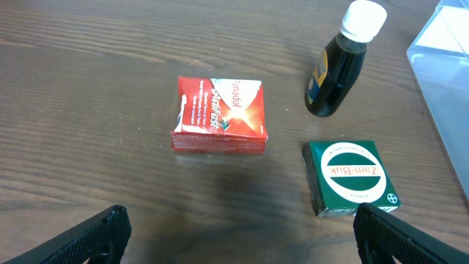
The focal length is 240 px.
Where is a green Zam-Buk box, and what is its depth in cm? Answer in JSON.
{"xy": [349, 179], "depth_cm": 19.8}
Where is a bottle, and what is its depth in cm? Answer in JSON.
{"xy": [335, 72], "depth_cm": 22.1}
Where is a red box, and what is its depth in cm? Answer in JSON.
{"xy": [220, 127], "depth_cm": 20.9}
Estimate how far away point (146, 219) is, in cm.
19.1
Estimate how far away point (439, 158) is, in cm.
24.9
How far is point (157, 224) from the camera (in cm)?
18.9
